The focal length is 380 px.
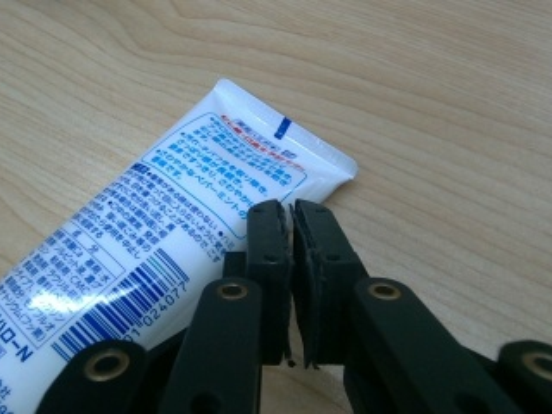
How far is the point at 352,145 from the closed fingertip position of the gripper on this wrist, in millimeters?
46

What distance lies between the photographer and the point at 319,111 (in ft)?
0.47

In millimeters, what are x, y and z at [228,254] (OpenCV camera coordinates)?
(-12, 12, 94)

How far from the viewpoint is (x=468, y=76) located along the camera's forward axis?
0.488ft

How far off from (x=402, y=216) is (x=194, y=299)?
0.07m

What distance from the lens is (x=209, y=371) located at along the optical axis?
2.02 inches

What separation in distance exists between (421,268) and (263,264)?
65 mm

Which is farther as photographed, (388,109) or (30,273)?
(388,109)

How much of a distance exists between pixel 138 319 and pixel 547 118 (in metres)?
0.15

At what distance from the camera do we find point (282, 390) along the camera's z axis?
10.3cm

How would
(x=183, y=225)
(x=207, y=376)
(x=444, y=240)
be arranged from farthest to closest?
1. (x=444, y=240)
2. (x=183, y=225)
3. (x=207, y=376)

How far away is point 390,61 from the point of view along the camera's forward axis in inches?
6.02

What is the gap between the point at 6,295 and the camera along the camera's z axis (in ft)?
0.27

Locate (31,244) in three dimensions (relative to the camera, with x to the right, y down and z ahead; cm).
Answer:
(-8.3, 1.3, 12.2)

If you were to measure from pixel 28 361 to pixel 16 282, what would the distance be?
0.063 feet

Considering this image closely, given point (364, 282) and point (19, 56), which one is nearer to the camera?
point (364, 282)

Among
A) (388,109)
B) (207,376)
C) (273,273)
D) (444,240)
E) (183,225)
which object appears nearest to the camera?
(207,376)

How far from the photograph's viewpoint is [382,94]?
0.478 ft

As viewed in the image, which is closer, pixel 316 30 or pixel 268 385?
pixel 268 385

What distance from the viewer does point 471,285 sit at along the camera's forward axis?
115mm

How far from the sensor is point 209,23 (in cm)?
16.4

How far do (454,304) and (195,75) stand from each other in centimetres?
12.5

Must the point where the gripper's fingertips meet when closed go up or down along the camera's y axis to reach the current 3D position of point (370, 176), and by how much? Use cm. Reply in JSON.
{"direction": "up", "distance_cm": 1.9}

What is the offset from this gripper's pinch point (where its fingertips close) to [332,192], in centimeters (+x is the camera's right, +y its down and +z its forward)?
(1.7, -1.3, 1.6)

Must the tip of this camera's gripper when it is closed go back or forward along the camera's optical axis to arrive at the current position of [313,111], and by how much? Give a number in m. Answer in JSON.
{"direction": "forward", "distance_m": 0.030}

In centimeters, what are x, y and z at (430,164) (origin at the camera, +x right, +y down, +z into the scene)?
(5.3, -1.5, 13.3)
